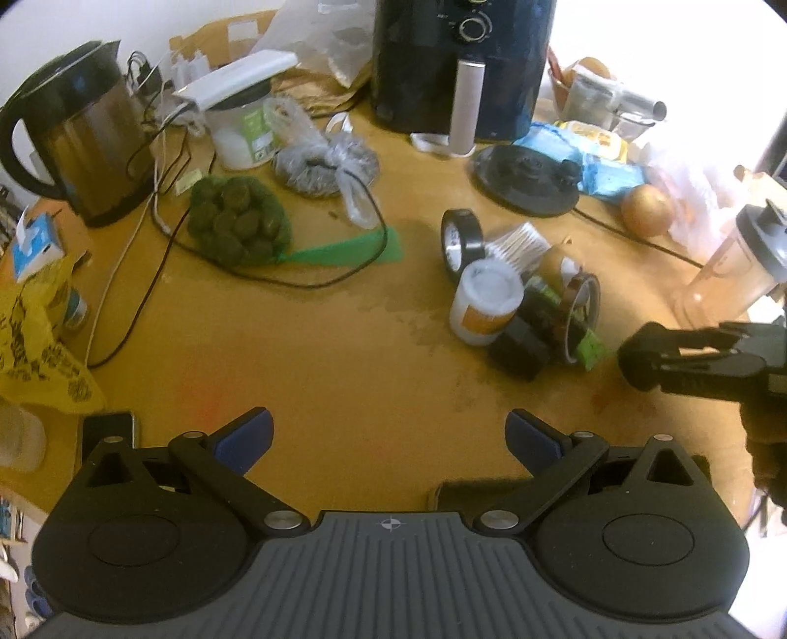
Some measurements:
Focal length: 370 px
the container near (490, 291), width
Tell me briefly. Roughly 5.1 centimetres.
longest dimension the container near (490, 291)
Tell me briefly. Estimated 7.7 centimetres.
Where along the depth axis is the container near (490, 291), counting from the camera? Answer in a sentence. That's 28.8 centimetres.
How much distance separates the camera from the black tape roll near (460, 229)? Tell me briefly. 30.8 centimetres.
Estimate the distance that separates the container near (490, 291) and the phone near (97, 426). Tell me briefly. approx 38.5 centimetres
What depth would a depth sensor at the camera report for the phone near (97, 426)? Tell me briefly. Estimated at 25.9 centimetres.
